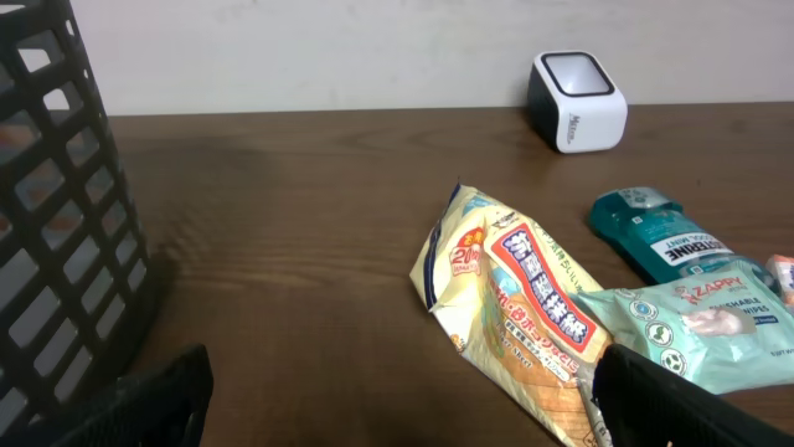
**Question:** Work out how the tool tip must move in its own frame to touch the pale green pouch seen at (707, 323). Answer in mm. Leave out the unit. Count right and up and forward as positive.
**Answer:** [171, -75, 104]

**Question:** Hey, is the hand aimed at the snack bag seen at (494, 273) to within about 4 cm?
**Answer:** no

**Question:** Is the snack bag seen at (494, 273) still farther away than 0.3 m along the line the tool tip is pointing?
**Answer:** no

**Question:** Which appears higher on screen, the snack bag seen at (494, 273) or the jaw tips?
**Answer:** the snack bag seen at (494, 273)

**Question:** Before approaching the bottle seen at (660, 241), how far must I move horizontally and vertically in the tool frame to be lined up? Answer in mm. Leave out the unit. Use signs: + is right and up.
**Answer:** [202, -76]

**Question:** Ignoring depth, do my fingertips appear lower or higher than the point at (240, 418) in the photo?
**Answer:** higher

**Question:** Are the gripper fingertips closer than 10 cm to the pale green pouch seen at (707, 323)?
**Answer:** no

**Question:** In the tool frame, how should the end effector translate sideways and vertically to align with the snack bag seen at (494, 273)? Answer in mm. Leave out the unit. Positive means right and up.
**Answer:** [59, -67]

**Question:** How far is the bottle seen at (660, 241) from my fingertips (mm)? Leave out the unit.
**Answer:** 295

